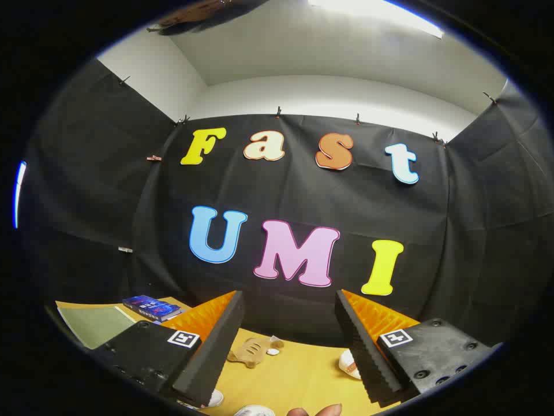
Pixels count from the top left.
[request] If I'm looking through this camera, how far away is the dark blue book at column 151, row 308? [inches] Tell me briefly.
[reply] The dark blue book at column 151, row 308 is at a depth of 22.1 inches.
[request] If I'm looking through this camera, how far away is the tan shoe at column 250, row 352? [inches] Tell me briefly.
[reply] The tan shoe at column 250, row 352 is at a depth of 17.1 inches.
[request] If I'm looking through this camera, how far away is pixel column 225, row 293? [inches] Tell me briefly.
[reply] Pixel column 225, row 293 is at a depth of 32.8 inches.
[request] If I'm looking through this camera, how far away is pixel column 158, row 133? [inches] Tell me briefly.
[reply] Pixel column 158, row 133 is at a depth of 47.8 inches.
